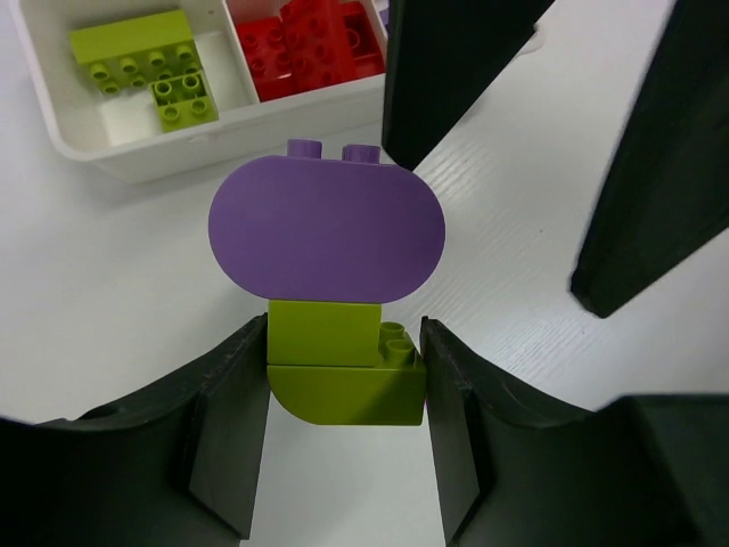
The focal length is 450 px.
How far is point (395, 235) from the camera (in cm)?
11.8
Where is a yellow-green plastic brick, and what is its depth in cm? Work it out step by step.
Position in the image: (310, 333)
Edge pixels: (268, 331), (378, 336)
Size in pixels = √((378 - 268)² + (336 - 331)²) = 110 px
Real size ≈ 3.1 cm
Distance = focal length · real size / size in pixels = 450 · 3.1 / 110 = 12.7 cm
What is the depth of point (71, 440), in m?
0.047
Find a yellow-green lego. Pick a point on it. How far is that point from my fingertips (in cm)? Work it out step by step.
Where the fingertips would meet: at (348, 329), depth ≈ 14.9 cm
Yellow-green lego: at (138, 51), depth ≈ 24.9 cm
Forward = object depth - fingertip depth = 24.9 - 14.9 = 10.0 cm
Right of the fingertips ≈ -12.3 cm
Down from the fingertips ≈ -14.4 cm
Total distance = √(forward² + right² + down²) = √(10.0² + (-12.3)² + (-14.4)²) = 21.4 cm
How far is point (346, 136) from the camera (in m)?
0.298
